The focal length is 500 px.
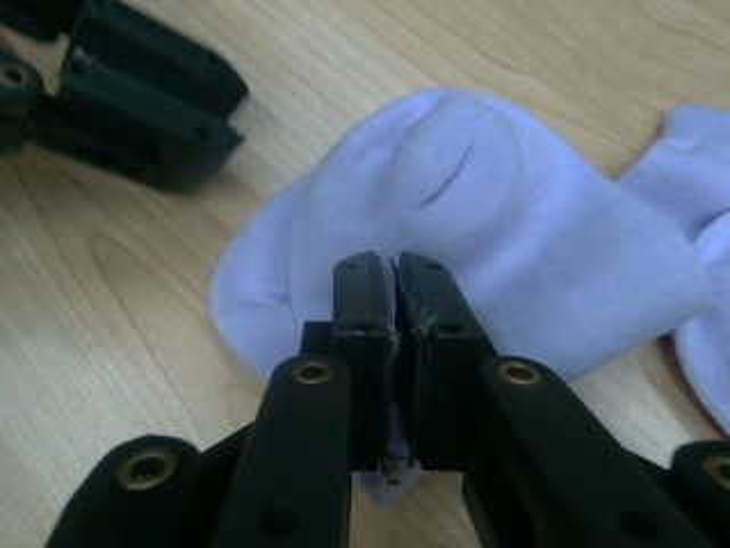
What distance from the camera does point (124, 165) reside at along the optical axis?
0.373 ft

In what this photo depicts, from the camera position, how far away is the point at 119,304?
128 mm

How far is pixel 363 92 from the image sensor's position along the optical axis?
0.509ft

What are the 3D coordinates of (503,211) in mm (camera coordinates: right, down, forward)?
(33, -15, 120)

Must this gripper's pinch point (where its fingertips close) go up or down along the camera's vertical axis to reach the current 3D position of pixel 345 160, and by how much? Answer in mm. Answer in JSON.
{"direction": "up", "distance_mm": 32}

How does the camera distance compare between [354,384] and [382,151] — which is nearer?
[354,384]

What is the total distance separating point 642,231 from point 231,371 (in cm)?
9.7

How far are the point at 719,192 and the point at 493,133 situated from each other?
6.2 cm

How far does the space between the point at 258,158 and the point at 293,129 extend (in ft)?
0.047

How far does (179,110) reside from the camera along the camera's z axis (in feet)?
0.363

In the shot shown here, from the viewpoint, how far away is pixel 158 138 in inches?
4.34

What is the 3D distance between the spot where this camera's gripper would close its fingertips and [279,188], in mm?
51

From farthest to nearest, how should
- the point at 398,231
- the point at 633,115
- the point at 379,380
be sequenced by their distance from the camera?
the point at 633,115 → the point at 398,231 → the point at 379,380

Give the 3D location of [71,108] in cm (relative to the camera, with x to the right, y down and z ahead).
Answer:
(-6.2, -3.5, 10.0)

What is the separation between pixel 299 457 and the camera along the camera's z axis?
0.054 meters

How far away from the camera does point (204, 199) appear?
0.460ft

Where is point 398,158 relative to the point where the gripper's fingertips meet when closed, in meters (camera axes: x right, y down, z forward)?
(0.005, -0.034, 0.008)

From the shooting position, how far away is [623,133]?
15.3 cm

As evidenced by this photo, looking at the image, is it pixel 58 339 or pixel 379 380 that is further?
pixel 58 339

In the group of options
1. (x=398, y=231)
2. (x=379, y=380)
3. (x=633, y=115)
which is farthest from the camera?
(x=633, y=115)

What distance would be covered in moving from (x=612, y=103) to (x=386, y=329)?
12.6 centimetres

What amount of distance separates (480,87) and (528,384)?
11.6 cm

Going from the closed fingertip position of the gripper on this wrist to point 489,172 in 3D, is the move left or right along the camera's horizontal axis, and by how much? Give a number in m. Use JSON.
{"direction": "right", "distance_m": 0.027}

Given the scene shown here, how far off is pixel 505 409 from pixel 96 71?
101mm

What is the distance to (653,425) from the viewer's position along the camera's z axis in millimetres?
123

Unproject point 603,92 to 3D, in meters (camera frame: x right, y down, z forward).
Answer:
(0.074, -0.056, 0.158)

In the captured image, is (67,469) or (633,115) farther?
(633,115)
